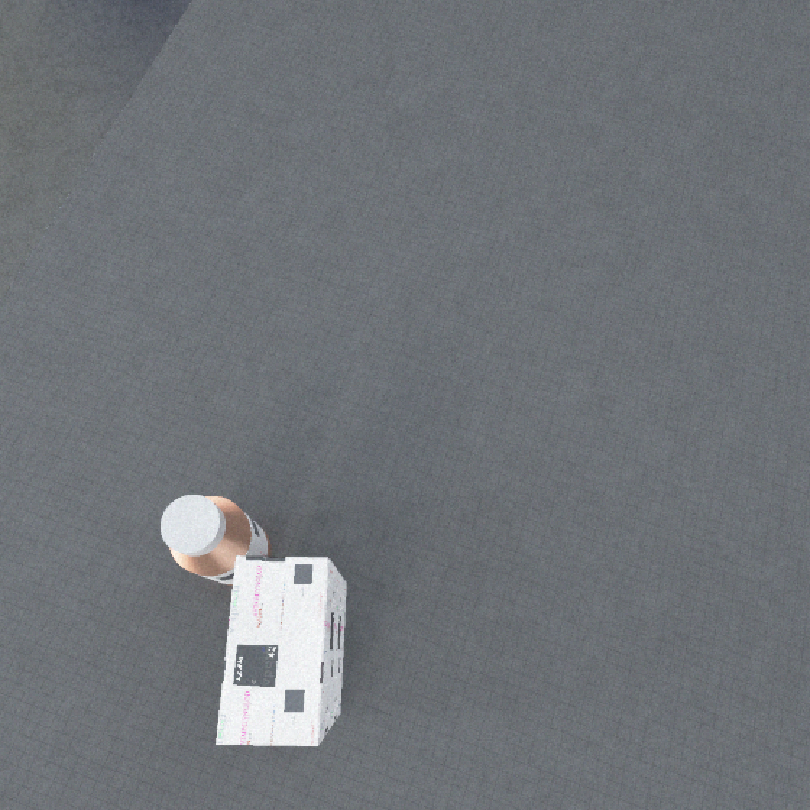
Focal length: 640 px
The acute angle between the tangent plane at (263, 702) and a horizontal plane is 0°.
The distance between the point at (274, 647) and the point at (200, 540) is 7 centimeters.
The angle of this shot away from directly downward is 20°.
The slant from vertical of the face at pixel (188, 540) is 90°.
